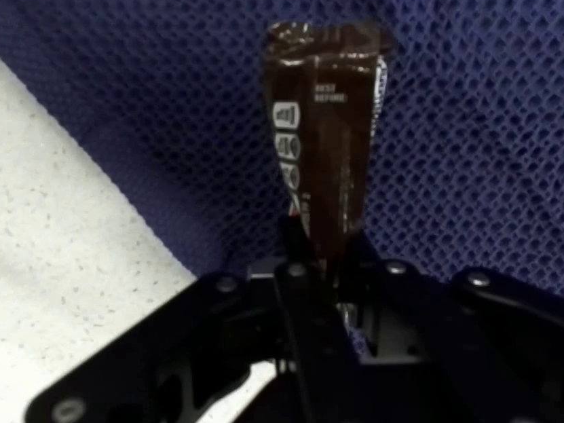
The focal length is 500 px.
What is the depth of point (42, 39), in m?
0.170
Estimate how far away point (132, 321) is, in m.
0.225
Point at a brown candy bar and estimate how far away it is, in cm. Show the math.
Position in the image: (332, 120)
Edges: (312, 246), (327, 25)
Span in pixels = sqrt((327 - 312)^2 + (246 - 25)^2) = 222 px
Real span: about 6.1 cm
Depth = focal length * real span / span in pixels = 500 * 6.1 / 222 = 13.7 cm
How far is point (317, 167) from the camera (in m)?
0.135
